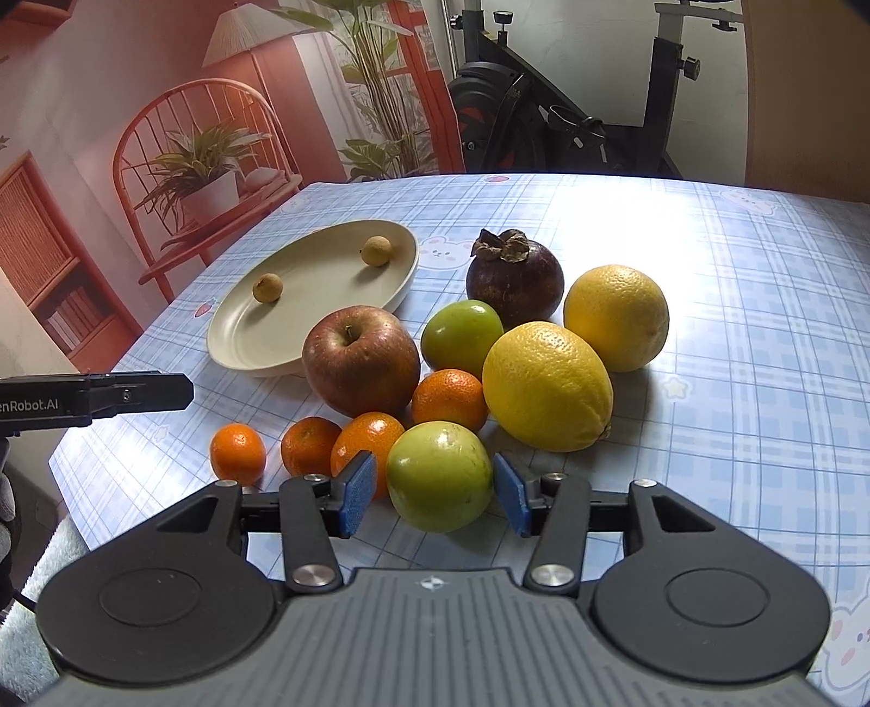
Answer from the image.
* **estimated depth of the red apple:** 198 millimeters.
* **breadth of the red apple:** 62 millimeters.
* **greater camera distance (the cream plate, the exercise bike at <517, 123>):** The exercise bike.
